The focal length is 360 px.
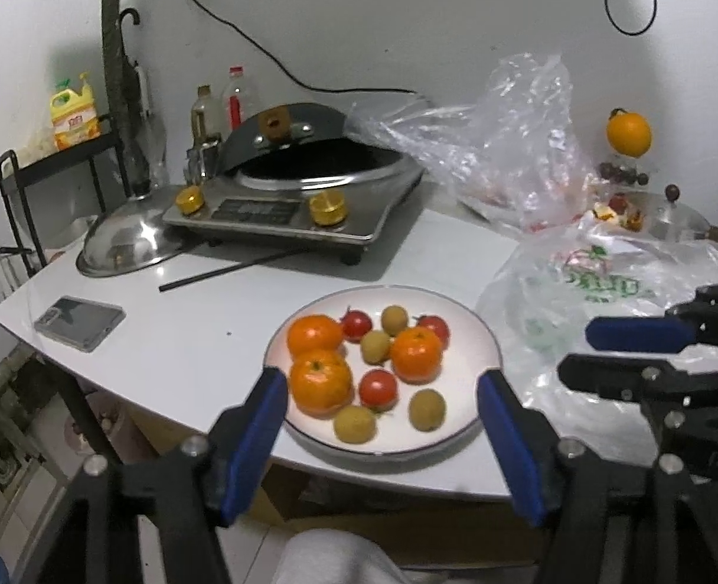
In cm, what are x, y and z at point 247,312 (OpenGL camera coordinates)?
(-11.9, -2.2, -37.2)

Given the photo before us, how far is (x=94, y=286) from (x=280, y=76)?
0.625m

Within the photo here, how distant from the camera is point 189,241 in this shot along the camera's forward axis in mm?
535

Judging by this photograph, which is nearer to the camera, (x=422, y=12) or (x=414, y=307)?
(x=414, y=307)

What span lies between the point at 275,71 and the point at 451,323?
75.9 cm

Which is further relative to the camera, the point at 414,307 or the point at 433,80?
the point at 433,80

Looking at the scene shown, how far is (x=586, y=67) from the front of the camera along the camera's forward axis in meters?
0.543

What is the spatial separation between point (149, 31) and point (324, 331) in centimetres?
110.2

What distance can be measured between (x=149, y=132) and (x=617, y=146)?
1.186 metres

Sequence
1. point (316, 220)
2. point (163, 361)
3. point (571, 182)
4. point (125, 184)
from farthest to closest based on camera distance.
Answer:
point (125, 184) > point (571, 182) > point (316, 220) > point (163, 361)

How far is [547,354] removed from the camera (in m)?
0.280

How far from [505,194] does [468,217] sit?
85 millimetres

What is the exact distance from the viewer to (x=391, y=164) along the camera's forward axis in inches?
19.49

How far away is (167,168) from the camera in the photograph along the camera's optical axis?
0.970 meters

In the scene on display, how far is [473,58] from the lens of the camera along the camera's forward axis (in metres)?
0.618

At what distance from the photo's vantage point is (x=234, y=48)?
2.378 feet

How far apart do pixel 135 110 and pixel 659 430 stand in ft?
4.035

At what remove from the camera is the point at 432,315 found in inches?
11.77

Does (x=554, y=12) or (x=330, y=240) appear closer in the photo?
(x=330, y=240)

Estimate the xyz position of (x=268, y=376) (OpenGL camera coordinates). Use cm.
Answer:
(-2.9, -2.7, -11.2)

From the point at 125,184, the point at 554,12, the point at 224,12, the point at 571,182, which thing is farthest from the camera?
the point at 125,184

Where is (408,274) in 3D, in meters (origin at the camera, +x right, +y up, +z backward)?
(0.058, 0.020, -0.419)

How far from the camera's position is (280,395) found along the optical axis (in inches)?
4.37
